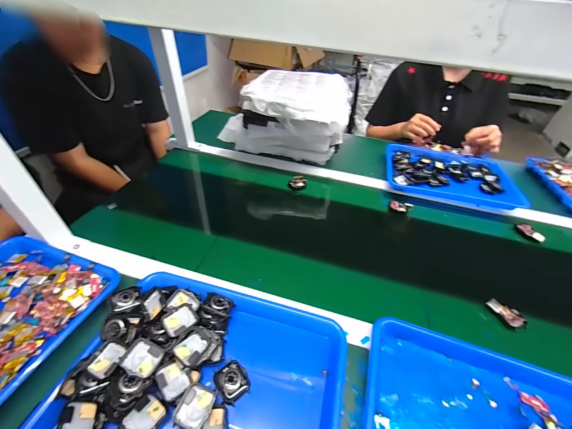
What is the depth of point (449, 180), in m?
0.738
